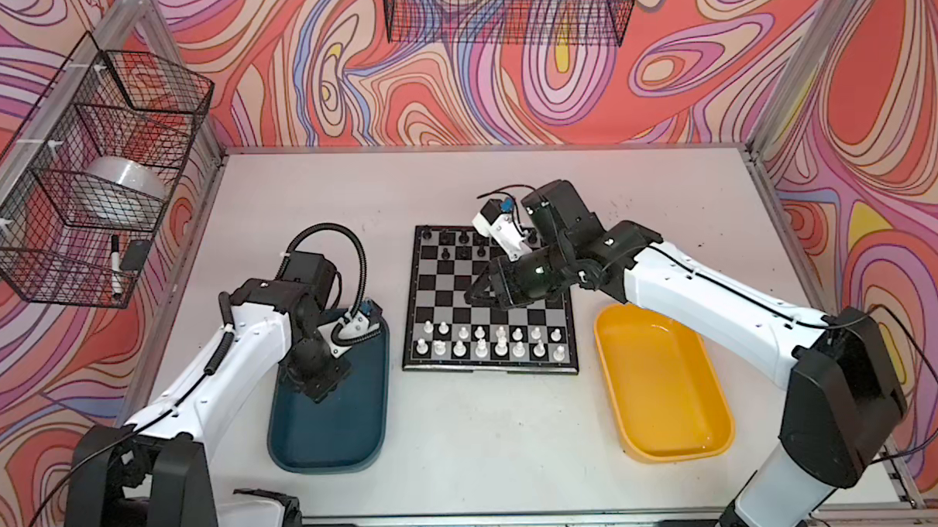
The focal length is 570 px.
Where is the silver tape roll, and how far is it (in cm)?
(115, 179), 74.5 cm
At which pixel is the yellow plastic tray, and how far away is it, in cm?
(668, 399), 89.7 cm
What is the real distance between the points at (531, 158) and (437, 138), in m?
0.214
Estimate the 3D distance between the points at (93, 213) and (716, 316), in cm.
75.8
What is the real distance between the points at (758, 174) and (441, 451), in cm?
92.0
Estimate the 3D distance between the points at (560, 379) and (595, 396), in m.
0.059
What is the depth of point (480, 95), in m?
1.183
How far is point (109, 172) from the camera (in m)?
0.752
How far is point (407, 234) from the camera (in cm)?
110.3
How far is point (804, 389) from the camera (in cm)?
45.1
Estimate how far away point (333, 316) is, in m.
0.761
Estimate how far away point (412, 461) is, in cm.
83.7
